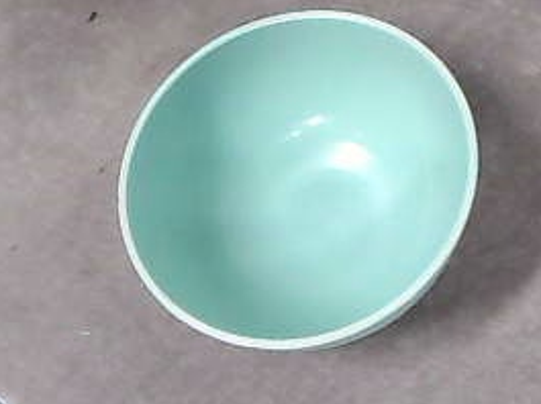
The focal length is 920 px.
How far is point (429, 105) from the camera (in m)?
0.322
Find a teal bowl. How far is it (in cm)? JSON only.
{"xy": [299, 170], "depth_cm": 35.9}
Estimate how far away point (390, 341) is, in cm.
33.1
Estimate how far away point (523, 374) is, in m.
0.313
